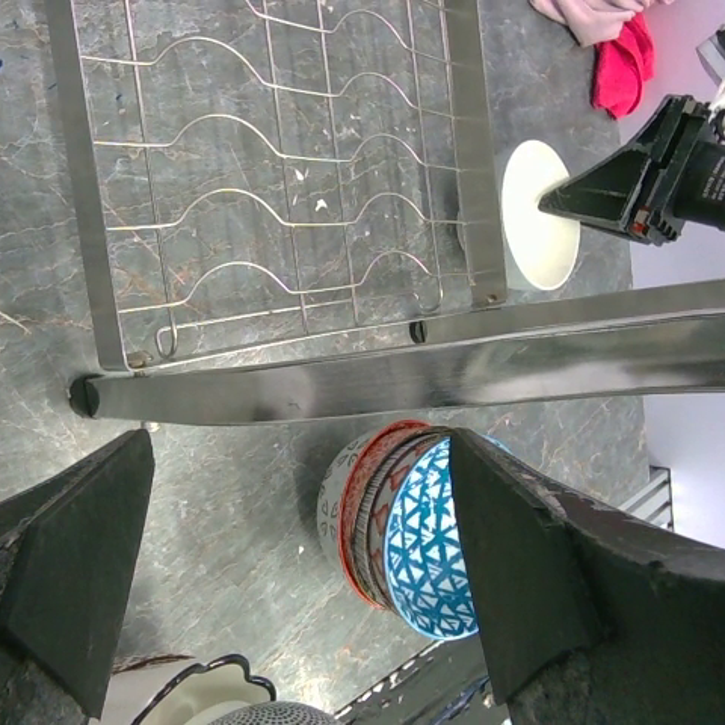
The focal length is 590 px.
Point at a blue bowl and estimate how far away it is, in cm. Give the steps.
Position in the image: (429, 592)
Edges: (411, 470), (438, 640)
Apparent size = √((438 − 411)² + (640 − 470)²) = 172 px
Physical size ≈ 9.5 cm
Depth = focal length × physical size ÷ apparent size = 590 × 9.5 ÷ 172 = 32.6 cm
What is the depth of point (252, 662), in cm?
36.4
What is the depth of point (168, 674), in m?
0.222
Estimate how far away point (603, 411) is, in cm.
66.8
